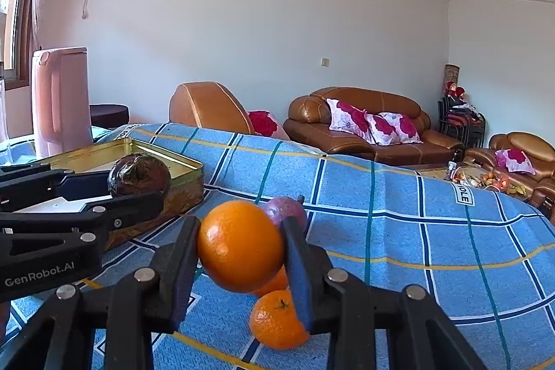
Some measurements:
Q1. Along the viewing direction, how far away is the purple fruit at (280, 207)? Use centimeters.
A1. approx. 27.9 centimeters

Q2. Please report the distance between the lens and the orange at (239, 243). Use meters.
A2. approx. 0.094 meters

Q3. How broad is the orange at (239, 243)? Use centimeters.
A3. approx. 3.2 centimeters

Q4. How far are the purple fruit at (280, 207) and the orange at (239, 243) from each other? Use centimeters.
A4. approx. 19.2 centimeters

